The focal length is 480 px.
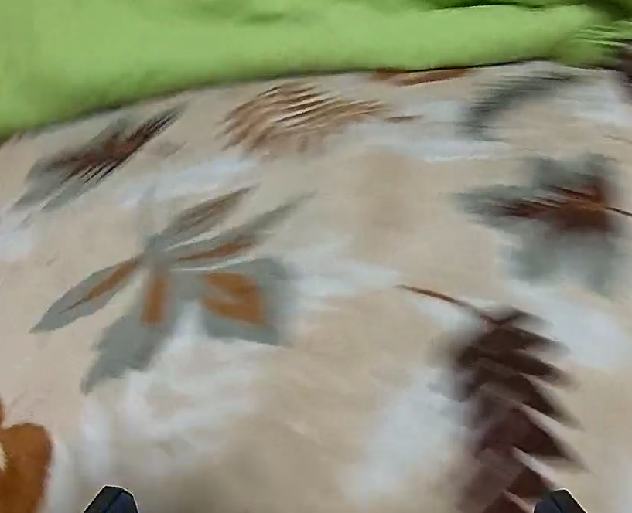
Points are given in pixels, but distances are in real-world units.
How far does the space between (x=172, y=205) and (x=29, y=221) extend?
0.410 feet

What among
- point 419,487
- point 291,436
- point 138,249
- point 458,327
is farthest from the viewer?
point 138,249

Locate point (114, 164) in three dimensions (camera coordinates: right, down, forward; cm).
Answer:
(-16.3, -8.1, 36.1)

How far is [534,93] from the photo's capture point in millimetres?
422

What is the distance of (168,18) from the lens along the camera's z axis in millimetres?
469

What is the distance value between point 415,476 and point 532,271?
0.446 ft

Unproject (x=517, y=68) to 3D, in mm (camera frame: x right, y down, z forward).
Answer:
(218, -222, 473)

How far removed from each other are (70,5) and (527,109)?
19.47 inches

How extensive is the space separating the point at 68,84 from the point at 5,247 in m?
0.218

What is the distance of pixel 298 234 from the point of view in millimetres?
268

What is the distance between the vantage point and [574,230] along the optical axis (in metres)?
0.267

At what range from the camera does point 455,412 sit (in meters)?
0.181

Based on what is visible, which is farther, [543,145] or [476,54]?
[476,54]

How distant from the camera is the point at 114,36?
0.446 m

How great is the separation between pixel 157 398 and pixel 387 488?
0.357ft

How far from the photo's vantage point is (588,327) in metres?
0.208

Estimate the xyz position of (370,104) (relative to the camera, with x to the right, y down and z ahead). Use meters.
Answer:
(0.045, -0.132, 0.392)

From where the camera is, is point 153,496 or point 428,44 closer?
point 153,496

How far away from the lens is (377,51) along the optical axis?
0.448m

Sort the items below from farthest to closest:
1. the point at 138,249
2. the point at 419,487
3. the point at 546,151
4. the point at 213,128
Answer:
the point at 213,128
the point at 546,151
the point at 138,249
the point at 419,487

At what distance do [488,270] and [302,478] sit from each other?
0.147 meters

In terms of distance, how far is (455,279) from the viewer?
9.39 inches

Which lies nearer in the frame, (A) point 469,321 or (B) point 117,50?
(A) point 469,321
